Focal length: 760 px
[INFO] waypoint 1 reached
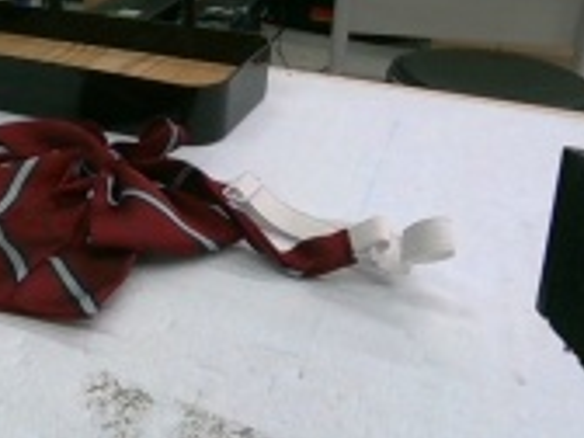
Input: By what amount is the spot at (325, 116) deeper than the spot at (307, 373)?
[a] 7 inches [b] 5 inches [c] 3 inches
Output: [a] 7 inches
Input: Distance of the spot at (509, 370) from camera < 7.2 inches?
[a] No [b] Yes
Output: [a] No
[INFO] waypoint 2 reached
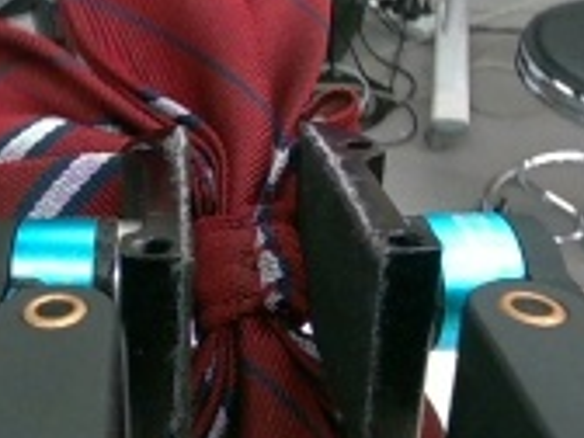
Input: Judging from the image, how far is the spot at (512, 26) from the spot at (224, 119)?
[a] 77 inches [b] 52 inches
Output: [a] 77 inches
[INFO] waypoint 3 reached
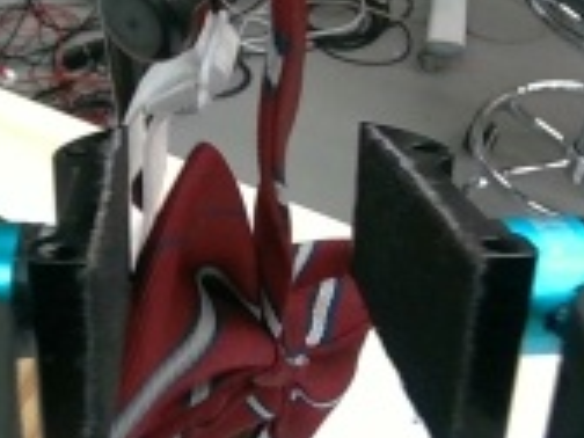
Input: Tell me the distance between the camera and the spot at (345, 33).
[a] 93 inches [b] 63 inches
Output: [b] 63 inches
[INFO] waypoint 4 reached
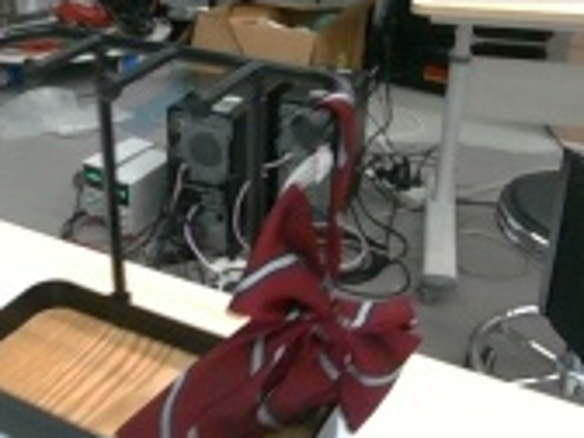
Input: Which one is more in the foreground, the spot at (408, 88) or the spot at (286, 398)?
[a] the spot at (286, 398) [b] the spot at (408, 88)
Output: [a] the spot at (286, 398)
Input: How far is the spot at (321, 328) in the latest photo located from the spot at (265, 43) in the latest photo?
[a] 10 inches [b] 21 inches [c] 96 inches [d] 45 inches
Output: [c] 96 inches
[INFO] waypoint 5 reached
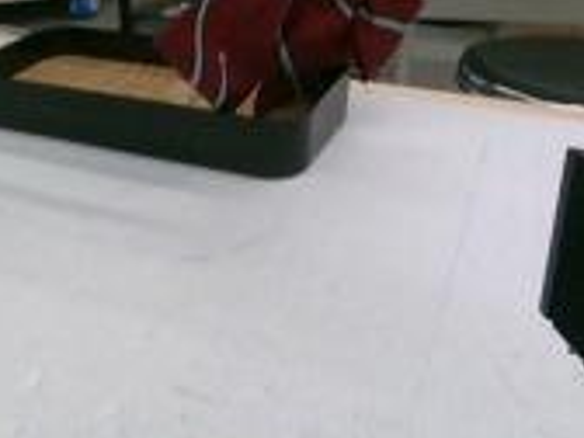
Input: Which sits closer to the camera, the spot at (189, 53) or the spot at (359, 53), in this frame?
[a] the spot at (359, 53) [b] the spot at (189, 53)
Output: [b] the spot at (189, 53)
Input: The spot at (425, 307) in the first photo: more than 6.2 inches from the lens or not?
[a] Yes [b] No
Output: [a] Yes
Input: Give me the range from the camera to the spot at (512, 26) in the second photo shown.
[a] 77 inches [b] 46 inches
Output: [a] 77 inches
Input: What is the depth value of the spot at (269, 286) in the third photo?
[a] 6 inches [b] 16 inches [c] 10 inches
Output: [a] 6 inches
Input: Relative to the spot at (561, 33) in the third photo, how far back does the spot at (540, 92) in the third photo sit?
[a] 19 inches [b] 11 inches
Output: [a] 19 inches
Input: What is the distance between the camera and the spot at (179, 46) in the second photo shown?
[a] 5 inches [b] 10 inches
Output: [a] 5 inches
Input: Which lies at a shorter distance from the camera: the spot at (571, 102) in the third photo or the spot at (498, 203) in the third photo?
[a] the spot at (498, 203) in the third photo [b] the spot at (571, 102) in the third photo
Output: [a] the spot at (498, 203) in the third photo
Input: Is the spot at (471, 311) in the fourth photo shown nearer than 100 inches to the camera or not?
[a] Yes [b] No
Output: [a] Yes
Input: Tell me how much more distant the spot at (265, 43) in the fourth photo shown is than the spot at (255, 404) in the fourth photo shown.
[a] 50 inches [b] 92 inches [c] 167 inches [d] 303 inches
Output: [b] 92 inches
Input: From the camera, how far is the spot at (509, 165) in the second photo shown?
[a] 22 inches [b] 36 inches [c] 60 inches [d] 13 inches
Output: [c] 60 inches
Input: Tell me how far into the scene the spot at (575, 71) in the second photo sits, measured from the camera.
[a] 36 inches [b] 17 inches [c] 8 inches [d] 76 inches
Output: [a] 36 inches
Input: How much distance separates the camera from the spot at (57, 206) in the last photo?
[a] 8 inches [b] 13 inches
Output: [b] 13 inches
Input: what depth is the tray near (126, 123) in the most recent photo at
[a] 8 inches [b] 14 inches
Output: [b] 14 inches
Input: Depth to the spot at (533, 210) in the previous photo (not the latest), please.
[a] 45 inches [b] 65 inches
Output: [a] 45 inches
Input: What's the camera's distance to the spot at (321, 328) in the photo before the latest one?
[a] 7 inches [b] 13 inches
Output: [b] 13 inches
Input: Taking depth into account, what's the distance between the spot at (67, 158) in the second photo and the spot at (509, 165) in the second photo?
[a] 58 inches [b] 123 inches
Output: [a] 58 inches
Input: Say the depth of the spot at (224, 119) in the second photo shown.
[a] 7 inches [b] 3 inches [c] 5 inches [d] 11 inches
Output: [c] 5 inches
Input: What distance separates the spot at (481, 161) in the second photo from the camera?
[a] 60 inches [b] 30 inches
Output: [a] 60 inches
